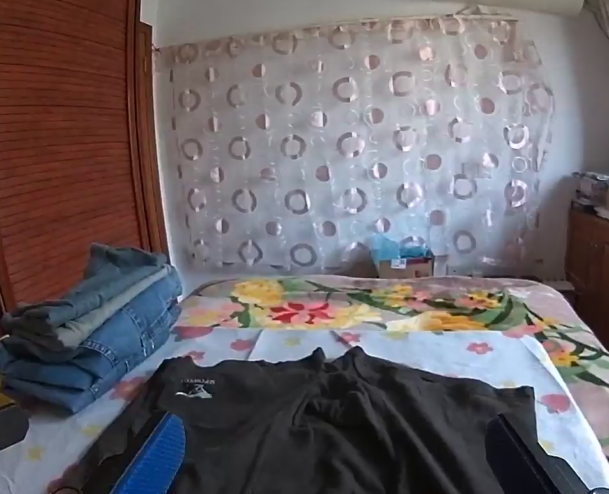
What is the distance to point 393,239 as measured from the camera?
8.037 feet

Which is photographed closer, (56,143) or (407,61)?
(56,143)

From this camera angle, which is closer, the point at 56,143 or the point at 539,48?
the point at 56,143

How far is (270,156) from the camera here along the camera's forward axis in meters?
2.50

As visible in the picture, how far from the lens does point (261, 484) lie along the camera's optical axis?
230 millimetres

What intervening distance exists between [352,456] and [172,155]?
2637 millimetres

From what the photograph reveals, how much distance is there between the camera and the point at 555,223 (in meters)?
2.20

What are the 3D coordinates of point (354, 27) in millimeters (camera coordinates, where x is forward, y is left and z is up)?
(2250, -267, 1325)

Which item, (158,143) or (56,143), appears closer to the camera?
(56,143)

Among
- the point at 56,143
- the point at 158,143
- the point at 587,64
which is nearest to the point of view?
the point at 56,143

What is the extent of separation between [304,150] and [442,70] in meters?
0.94

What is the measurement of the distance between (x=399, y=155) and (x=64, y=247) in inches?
72.15

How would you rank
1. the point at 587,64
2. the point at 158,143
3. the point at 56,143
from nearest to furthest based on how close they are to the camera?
the point at 56,143 → the point at 587,64 → the point at 158,143

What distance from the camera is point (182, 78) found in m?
2.49

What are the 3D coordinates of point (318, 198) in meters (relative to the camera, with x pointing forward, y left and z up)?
(2.494, -0.081, 0.291)

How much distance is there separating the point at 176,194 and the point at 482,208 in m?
1.90

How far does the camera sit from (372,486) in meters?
0.22

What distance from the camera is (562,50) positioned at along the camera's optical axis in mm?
1987

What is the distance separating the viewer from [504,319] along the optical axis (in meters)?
1.29

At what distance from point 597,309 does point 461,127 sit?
1.26 m

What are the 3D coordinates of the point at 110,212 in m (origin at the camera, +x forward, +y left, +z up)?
(1.371, 0.679, 0.143)

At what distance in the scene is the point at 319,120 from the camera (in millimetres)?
2402

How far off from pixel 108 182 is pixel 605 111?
2.64m
